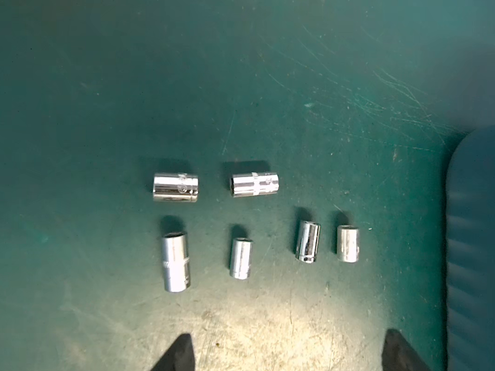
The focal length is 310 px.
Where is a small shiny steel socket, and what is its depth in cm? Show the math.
Pixel: (174, 245)
Edges: (173, 232), (177, 291)
Apparent span = √((177 - 173)² + (291 - 232)²) = 59 px
Real span ≈ 2.8 cm
Depth = focal length · real span / apparent span = 310 · 2.8 / 59 = 14.7 cm
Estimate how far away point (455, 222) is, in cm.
21.0
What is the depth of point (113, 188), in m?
0.150
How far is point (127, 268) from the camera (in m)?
0.152
